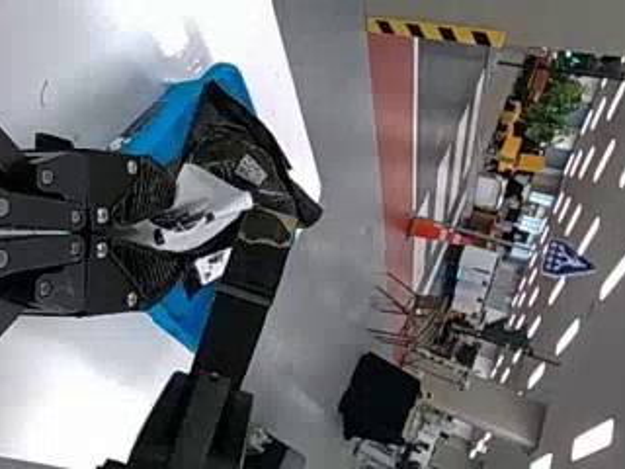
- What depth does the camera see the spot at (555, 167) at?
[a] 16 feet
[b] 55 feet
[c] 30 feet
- c
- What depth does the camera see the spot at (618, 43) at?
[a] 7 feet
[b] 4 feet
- a
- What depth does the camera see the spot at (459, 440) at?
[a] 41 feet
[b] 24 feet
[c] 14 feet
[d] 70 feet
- b
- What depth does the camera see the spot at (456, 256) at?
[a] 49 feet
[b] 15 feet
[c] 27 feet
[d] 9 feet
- c
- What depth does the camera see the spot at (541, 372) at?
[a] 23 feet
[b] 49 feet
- a
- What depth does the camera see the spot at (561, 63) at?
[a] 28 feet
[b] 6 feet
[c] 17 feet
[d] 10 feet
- a
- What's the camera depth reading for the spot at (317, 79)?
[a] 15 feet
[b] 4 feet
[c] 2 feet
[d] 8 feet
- d
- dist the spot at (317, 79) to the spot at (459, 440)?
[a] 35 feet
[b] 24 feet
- b
